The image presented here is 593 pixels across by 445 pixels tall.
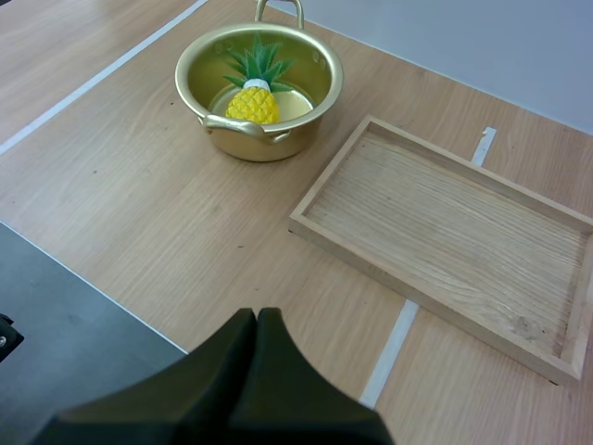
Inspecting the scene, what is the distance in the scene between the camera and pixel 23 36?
0.47 metres

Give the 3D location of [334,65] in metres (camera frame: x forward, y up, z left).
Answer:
(0.363, 0.163, -0.037)

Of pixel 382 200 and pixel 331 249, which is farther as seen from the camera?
pixel 382 200

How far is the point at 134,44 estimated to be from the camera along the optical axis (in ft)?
1.56

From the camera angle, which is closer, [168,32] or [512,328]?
[512,328]

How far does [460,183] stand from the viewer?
0.37 m

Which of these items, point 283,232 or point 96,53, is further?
point 96,53

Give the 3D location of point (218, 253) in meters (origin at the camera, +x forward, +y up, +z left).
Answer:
(0.333, -0.025, 0.075)

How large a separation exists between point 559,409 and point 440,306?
117 millimetres

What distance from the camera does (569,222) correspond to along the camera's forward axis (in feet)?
1.14

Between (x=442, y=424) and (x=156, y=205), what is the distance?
1.034 feet

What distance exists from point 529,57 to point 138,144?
45.0cm

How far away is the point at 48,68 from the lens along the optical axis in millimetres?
447

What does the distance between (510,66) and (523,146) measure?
3.85 inches

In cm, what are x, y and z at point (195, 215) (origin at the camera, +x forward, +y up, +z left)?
(35.1, 1.0, 10.1)

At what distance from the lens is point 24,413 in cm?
84.4

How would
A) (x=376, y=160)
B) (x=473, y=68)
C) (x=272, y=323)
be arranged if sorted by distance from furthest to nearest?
(x=473, y=68), (x=376, y=160), (x=272, y=323)

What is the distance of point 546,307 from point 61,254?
1.429ft

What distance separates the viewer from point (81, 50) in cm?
46.5

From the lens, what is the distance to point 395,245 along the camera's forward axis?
0.34 metres

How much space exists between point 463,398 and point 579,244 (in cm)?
19.4

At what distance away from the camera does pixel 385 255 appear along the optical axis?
32.9cm

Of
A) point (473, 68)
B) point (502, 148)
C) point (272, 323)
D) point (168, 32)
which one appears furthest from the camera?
point (168, 32)
